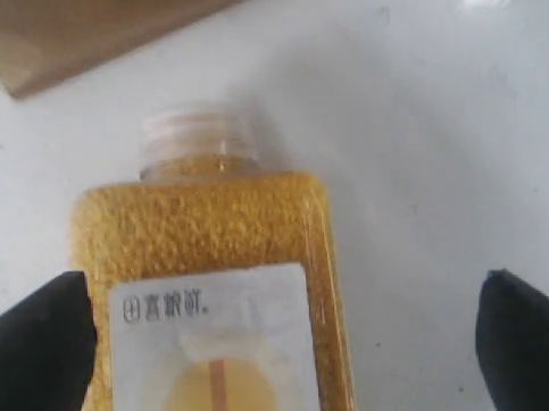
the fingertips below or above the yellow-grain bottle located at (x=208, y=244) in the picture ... below
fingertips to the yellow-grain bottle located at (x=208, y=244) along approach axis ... 5 centimetres
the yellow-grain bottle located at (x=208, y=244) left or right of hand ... left
